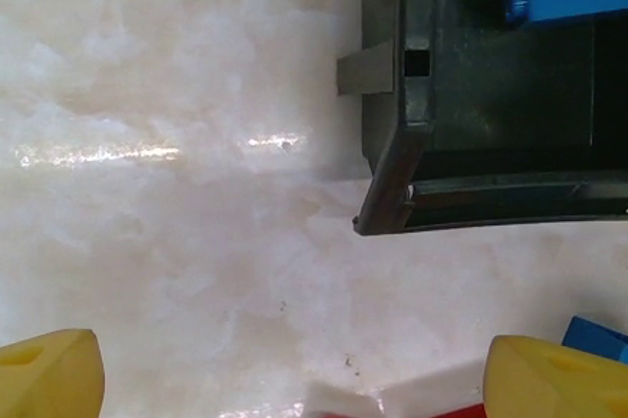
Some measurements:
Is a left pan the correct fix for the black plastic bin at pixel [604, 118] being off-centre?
No

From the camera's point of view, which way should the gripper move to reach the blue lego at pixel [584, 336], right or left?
Right

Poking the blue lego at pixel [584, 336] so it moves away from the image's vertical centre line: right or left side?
Left

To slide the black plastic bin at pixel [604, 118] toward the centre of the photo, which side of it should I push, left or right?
Right

